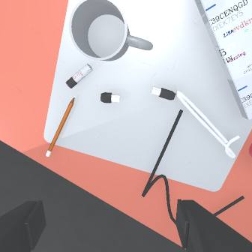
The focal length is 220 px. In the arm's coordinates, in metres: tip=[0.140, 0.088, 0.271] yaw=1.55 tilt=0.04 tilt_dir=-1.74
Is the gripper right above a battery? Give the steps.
Battery: at (79, 76)
Where the gripper would land: (130, 106)
Gap right in the image ≈ -0.086 m
Gap up in the image ≈ 0.054 m
Image right, in the arm's axes = (cos(yaw), sin(yaw)) = (cos(1.55), sin(1.55)) = (0.021, 1.000)
Image up, in the arm's axes = (-sin(yaw), cos(yaw)) = (-1.000, 0.021)
Move = gap right · image right + gap up · image up = -0.086 · (0.021, 1.000) + 0.054 · (-1.000, 0.021) = (-0.056, -0.085) m
New position = tip + move = (0.140, 0.088) + (-0.056, -0.085) = (0.084, 0.003) m
Length of the move = √((-0.056)² + (-0.085)²) = 0.102 m
Lined up (within 0.02 m)? 0.102 ≥ 0.02, so no
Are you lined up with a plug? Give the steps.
Plug: at (109, 97)
Where the gripper would land: (130, 106)
Gap right in the image ≈ -0.035 m
Gap up in the image ≈ 0.018 m
Image right, in the arm's axes = (cos(yaw), sin(yaw)) = (cos(1.55), sin(1.55)) = (0.021, 1.000)
Image up, in the arm's axes = (-sin(yaw), cos(yaw)) = (-1.000, 0.021)
Move = gap right · image right + gap up · image up = -0.035 · (0.021, 1.000) + 0.018 · (-1.000, 0.021) = (-0.019, -0.035) m
New position = tip + move = (0.140, 0.088) + (-0.019, -0.035) = (0.121, 0.053) m
Length of the move = √((-0.019)² + (-0.035)²) = 0.040 m
Lined up (within 0.02 m)? 0.040 ≥ 0.02, so no
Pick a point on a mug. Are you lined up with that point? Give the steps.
Mug: at (102, 31)
Where the gripper would land: (130, 106)
Gap right in the image ≈ -0.046 m
Gap up in the image ≈ 0.123 m
Image right, in the arm's axes = (cos(yaw), sin(yaw)) = (cos(1.55), sin(1.55)) = (0.021, 1.000)
Image up, in the arm's axes = (-sin(yaw), cos(yaw)) = (-1.000, 0.021)
Move = gap right · image right + gap up · image up = -0.046 · (0.021, 1.000) + 0.123 · (-1.000, 0.021) = (-0.124, -0.043) m
New position = tip + move = (0.140, 0.088) + (-0.124, -0.043) = (0.016, 0.045) m
Length of the move = √((-0.124)² + (-0.043)²) = 0.131 m
Lined up (within 0.02 m)? 0.131 ≥ 0.02, so no
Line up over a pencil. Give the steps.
Pencil: at (60, 126)
Where the gripper would land: (130, 106)
Gap right in the image ≈ -0.130 m
Gap up in the image ≈ -0.038 m
Image right, in the arm's axes = (cos(yaw), sin(yaw)) = (cos(1.55), sin(1.55)) = (0.021, 1.000)
Image up, in the arm's axes = (-sin(yaw), cos(yaw)) = (-1.000, 0.021)
Move = gap right · image right + gap up · image up = -0.130 · (0.021, 1.000) + (-0.038) · (-1.000, 0.021) = (0.035, -0.131) m
New position = tip + move = (0.140, 0.088) + (0.035, -0.131) = (0.175, -0.043) m
Length of the move = √(0.035² + (-0.131)²) = 0.136 m
Lined up before moving (within 0.02 m)? 0.136 ≥ 0.02, so no
